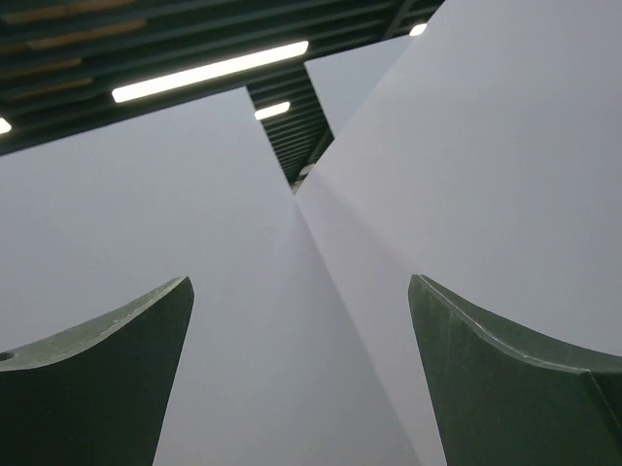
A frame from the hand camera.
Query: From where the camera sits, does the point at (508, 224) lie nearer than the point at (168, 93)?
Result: yes
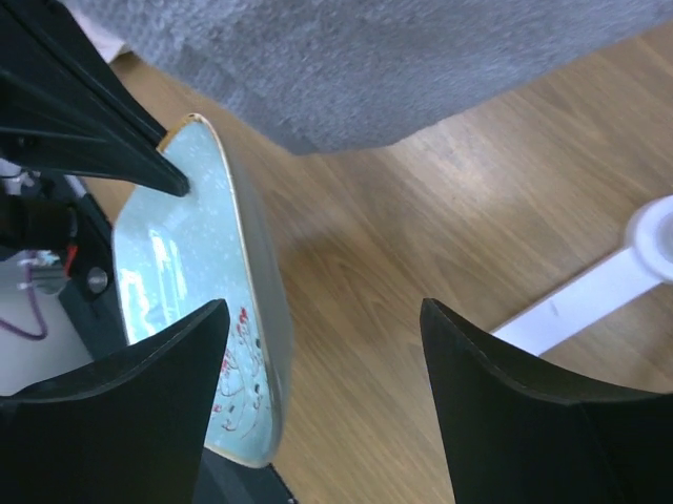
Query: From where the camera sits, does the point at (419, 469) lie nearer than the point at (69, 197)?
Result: yes
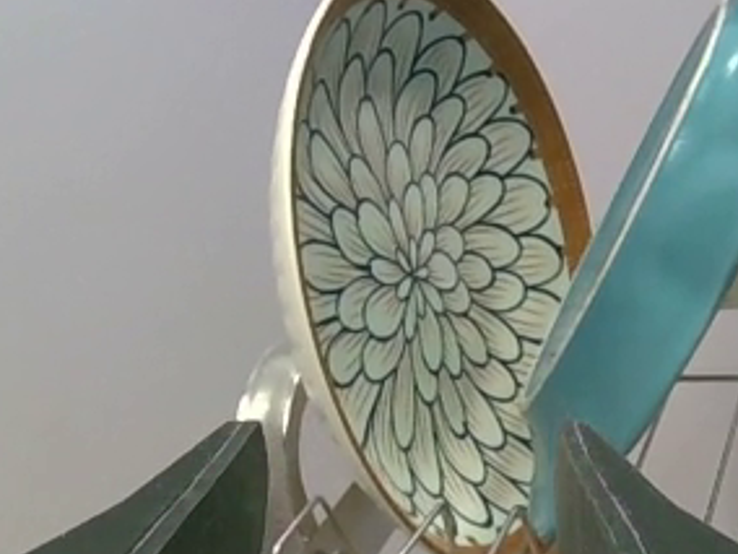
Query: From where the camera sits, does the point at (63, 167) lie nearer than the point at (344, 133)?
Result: no
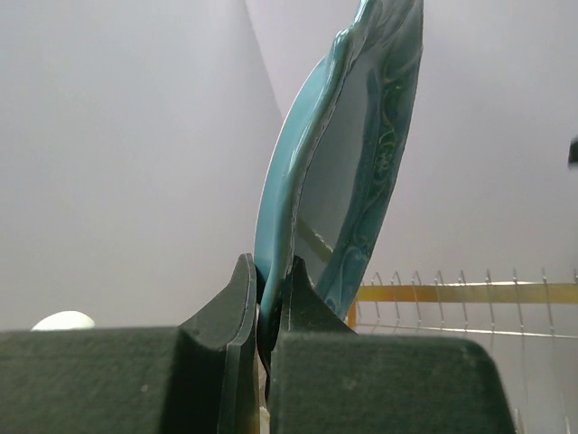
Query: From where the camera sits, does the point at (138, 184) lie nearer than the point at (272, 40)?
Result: yes
